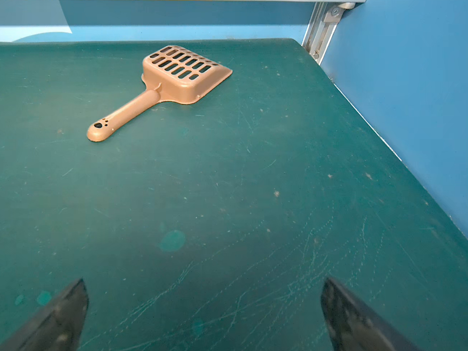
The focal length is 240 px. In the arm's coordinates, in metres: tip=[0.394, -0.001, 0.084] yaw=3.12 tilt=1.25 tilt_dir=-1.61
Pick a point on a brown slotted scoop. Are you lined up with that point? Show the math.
Brown slotted scoop: pixel (180, 76)
Going straight down, the gripper lands at: (199, 345)
Error right in the picture ≈ -0.029 m
Error up in the picture ≈ 0.254 m
Picture right, in the arm's axes = (cos(yaw), sin(yaw)) = (cos(3.12), sin(3.12)) = (-1.000, 0.022)
Picture up, in the arm's axes = (-sin(yaw), cos(yaw)) = (-0.022, -1.000)
Move = error right · picture right + error up · picture up = -0.029 · (-1.000, 0.022) + 0.254 · (-0.022, -1.000) = (0.023, -0.255) m
Goal = tip + move = (0.394, -0.001) + (0.023, -0.255) = (0.417, -0.256) m
Length of the move = √(0.023² + (-0.255)²) = 0.256 m
Lined up (within 0.02 m)? 0.256 ≥ 0.02, so no
